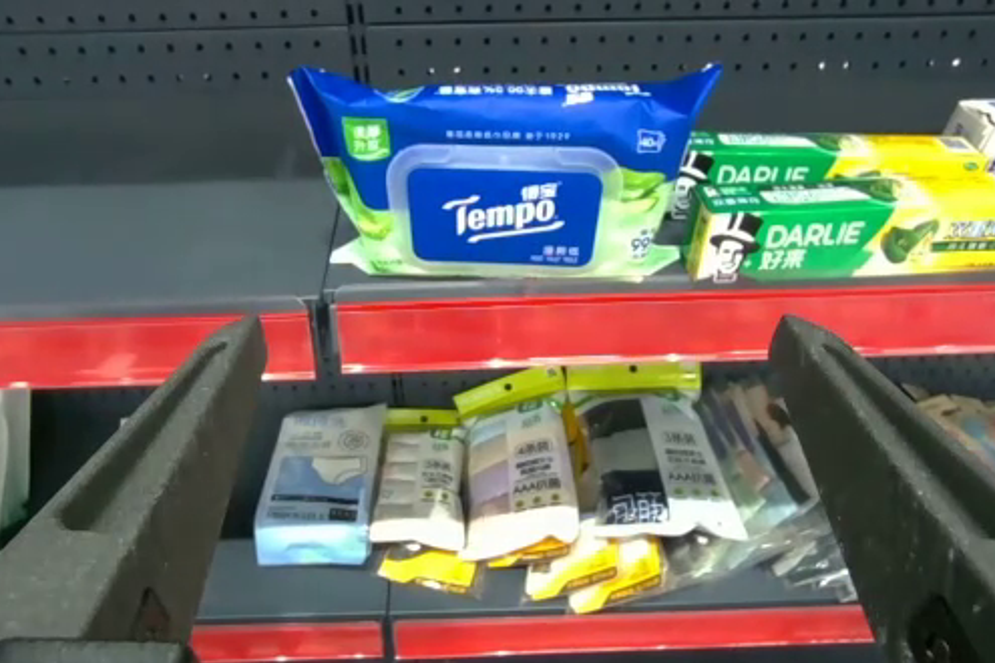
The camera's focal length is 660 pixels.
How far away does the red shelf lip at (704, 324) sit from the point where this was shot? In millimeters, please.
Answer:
approx. 377 millimeters
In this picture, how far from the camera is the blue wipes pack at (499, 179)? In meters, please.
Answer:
approx. 0.318 meters
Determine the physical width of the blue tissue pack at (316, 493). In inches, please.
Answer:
approx. 4.7 inches
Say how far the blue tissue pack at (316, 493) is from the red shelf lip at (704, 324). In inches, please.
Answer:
approx. 18.9 inches
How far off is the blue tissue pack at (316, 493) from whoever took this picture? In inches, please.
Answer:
approx. 28.3 inches
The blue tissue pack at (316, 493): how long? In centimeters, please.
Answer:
approx. 17.7 centimeters
